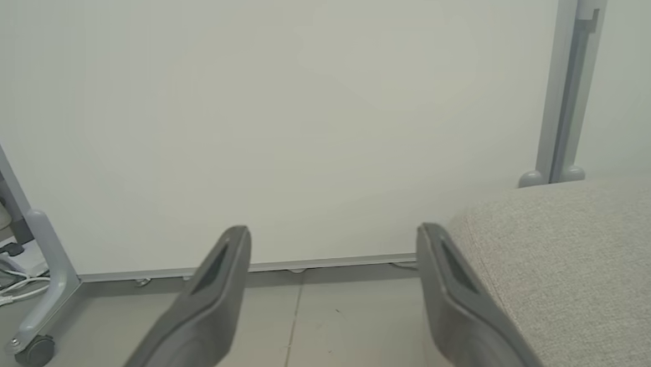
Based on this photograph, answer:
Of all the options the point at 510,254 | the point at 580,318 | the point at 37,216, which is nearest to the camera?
the point at 580,318

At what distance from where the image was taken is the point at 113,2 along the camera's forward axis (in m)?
0.640

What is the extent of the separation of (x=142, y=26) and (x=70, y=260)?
530 mm

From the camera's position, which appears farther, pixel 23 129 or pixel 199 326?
pixel 23 129

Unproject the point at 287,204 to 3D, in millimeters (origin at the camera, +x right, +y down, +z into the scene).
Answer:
(-74, 42, 794)

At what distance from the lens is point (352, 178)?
768 mm

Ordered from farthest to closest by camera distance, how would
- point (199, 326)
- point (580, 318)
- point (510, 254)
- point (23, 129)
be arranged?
point (23, 129) → point (510, 254) → point (580, 318) → point (199, 326)

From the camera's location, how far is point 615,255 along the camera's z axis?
0.330 meters

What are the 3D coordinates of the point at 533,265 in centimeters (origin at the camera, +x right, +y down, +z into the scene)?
(18.0, 7.1, 35.1)

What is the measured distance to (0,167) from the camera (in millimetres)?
757

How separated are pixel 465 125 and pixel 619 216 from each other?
36.6cm

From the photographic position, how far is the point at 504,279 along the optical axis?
1.162 ft

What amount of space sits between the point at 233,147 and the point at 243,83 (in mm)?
116

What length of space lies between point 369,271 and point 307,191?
273 millimetres

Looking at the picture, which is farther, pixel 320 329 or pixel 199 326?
pixel 320 329

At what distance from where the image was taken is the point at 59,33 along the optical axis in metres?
0.660

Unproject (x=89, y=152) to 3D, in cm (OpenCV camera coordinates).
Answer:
(-43.2, -5.7, 75.3)

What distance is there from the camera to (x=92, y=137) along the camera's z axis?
74.0cm

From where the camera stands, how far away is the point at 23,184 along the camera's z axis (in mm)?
789

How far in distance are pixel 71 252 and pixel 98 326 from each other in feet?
0.545

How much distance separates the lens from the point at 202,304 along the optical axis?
0.081m

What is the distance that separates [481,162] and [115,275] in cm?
79.1

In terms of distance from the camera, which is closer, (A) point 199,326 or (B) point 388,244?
(A) point 199,326
